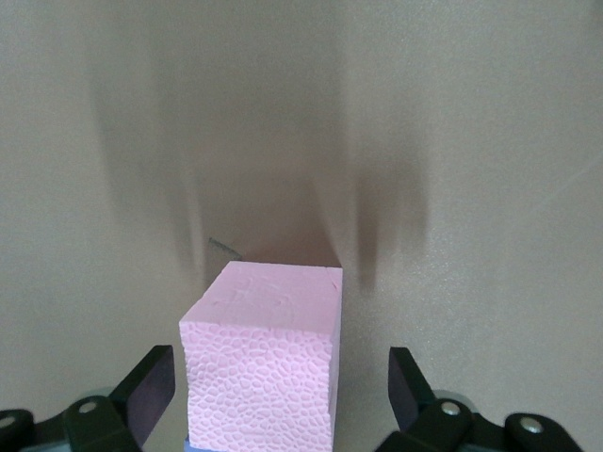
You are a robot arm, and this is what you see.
Relative to the jaws, the side-to-side position of the pink block is 0.2 inches to the left.
Seen from the camera, the pink block lies at a depth of 5.1 inches.
To bring the jaws onto the pink block vertically in the wrist view, the gripper should travel 1.1 inches up.
